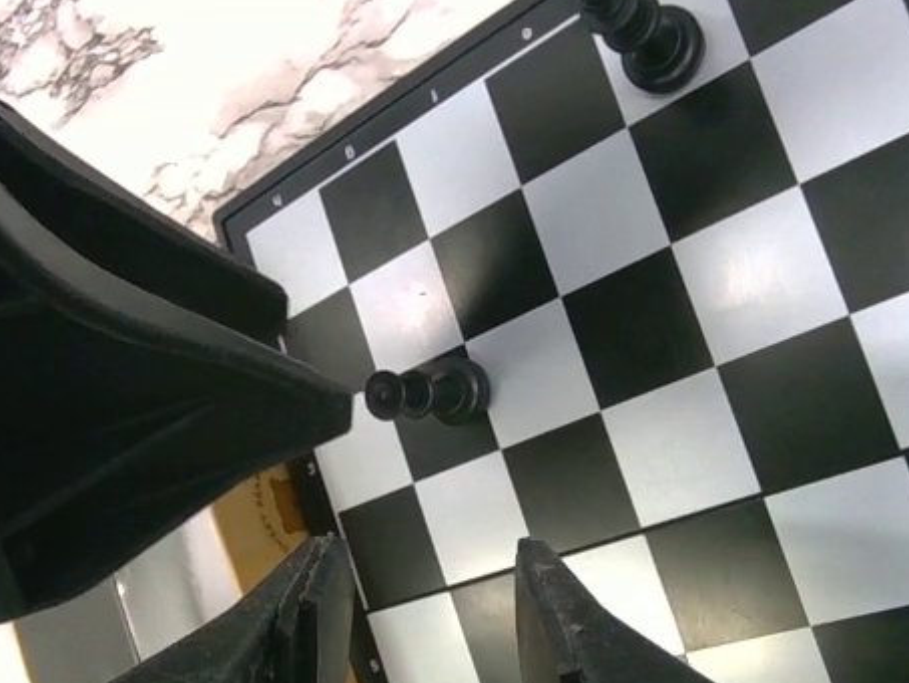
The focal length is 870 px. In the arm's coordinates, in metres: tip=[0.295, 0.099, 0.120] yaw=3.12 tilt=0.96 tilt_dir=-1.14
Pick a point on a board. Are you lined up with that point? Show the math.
Board: pixel (871, 294)
Spot straight below the gripper: (624, 504)
Error right in the picture ~ 0.058 m
Error up in the picture ~ 0.049 m
Picture right, in the arm's axes = (cos(yaw), sin(yaw)) = (cos(3.12), sin(3.12)) = (-1.000, 0.022)
Picture up, in the arm's axes = (-sin(yaw), cos(yaw)) = (-0.022, -1.000)
Move = error right * picture right + error up * picture up = 0.058 * (-1.000, 0.022) + 0.049 * (-0.022, -1.000) = (-0.059, -0.048) m
Target = tip + move = (0.295, 0.099) + (-0.059, -0.048) = (0.236, 0.051) m
Distance to move = sqrt((-0.059)**2 + (-0.048)**2) = 0.076 m
Lined up (within 0.02 m)? 0.076 >= 0.02, so no
